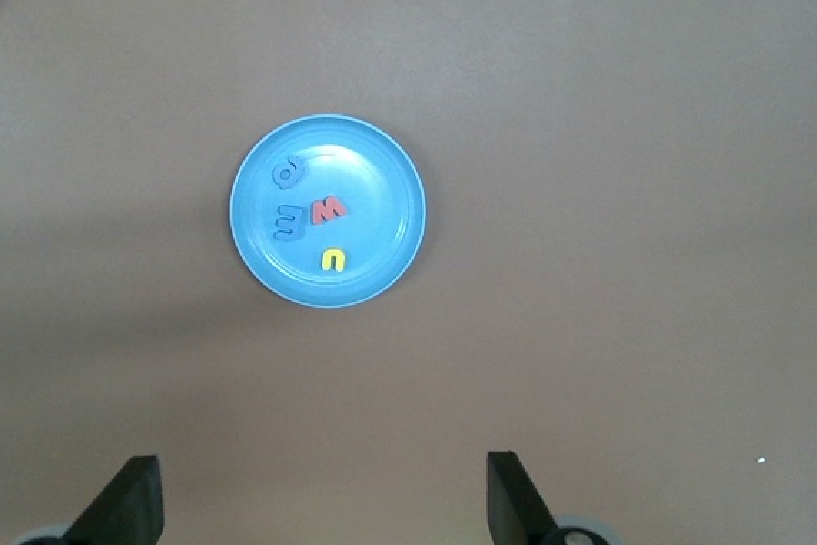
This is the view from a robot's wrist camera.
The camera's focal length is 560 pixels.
* **forward end effector travel left to the blue plate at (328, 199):** 16.6 in
